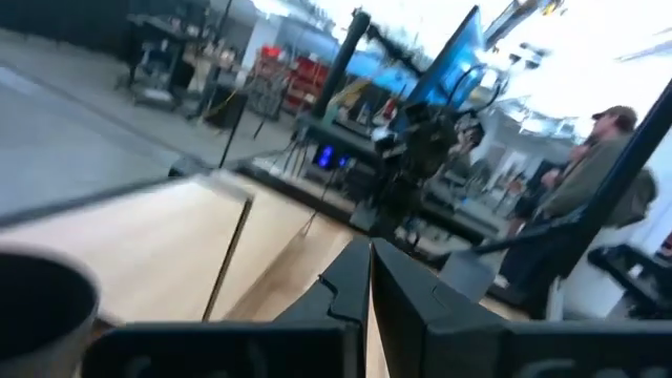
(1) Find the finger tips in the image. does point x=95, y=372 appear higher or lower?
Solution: lower
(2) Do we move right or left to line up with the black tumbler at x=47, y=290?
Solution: left
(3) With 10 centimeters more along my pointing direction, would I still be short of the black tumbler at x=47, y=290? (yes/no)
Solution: no
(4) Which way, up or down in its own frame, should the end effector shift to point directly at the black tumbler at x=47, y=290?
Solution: down
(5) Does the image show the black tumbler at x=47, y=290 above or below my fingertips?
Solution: below
